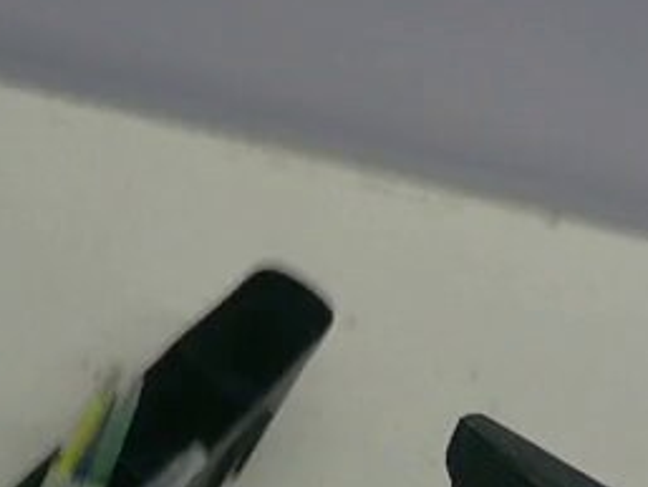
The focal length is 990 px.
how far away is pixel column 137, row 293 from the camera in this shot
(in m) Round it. 0.61 meters
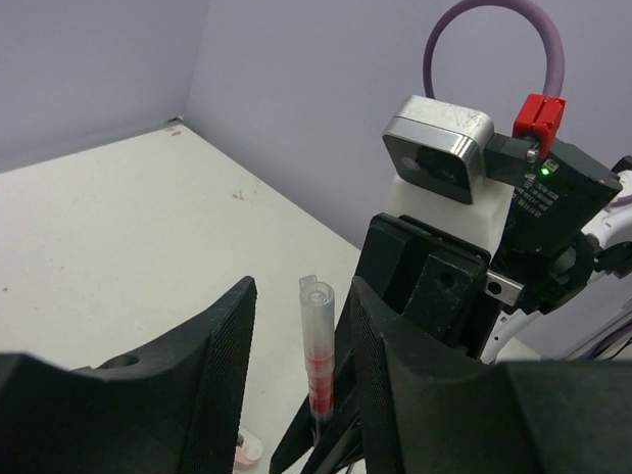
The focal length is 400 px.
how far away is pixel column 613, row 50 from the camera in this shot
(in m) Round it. 0.58 meters
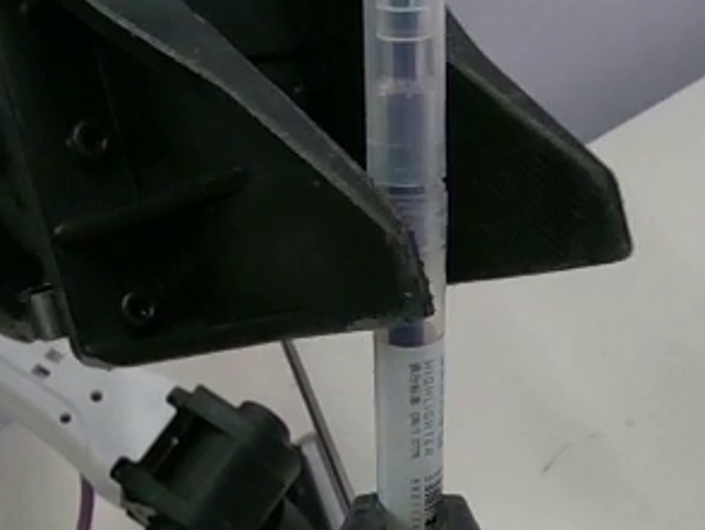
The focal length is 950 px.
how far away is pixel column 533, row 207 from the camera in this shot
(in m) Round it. 0.17 meters
